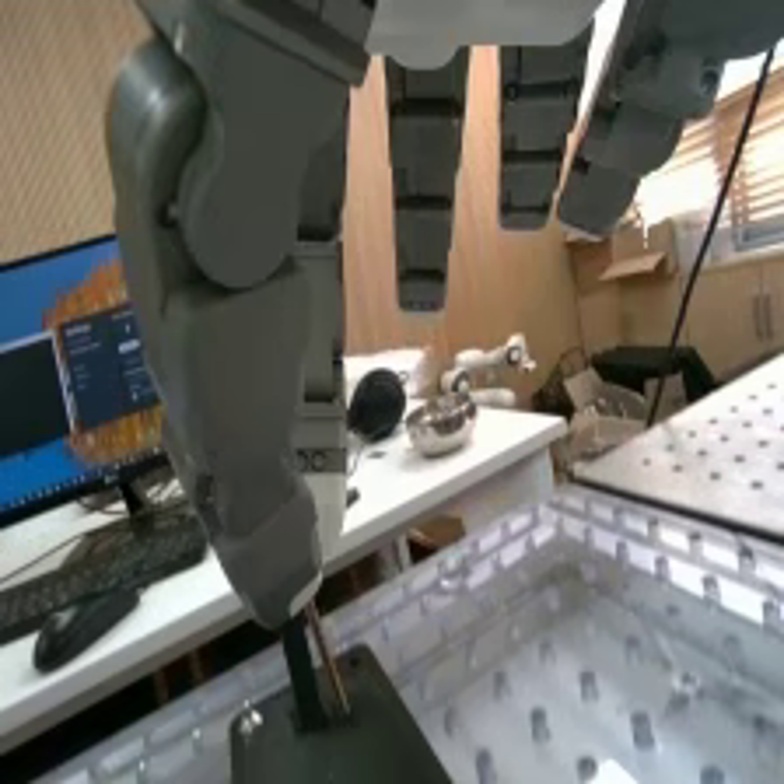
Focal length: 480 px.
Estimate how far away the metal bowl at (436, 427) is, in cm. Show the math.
Actual size ≈ 10.8 cm
Opposite edges: (411, 440), (474, 409)
Apparent size = √((474 − 411)² + (440 − 409)²) = 70 px
Distance from the camera = focal length × actual size / apparent size = 480 × 10.8 / 70 = 74.1 cm
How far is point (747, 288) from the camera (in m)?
2.371
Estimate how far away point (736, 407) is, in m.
0.380
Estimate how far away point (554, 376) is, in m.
3.154
